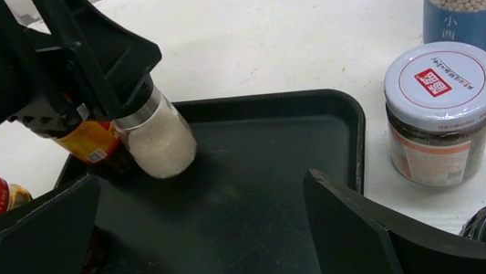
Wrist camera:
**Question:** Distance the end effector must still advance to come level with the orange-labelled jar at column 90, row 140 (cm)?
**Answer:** approximately 14.9 centimeters

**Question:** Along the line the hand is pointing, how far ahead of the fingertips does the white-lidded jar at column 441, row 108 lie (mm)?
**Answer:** approximately 60 millimeters

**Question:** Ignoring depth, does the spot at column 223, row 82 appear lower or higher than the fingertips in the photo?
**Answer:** higher

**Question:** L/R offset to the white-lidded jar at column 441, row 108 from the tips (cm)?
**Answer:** right by 13.7 centimeters

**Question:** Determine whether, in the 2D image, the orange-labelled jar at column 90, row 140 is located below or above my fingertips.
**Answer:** above

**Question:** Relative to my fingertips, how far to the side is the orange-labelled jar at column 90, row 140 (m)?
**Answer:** left by 0.117 meters

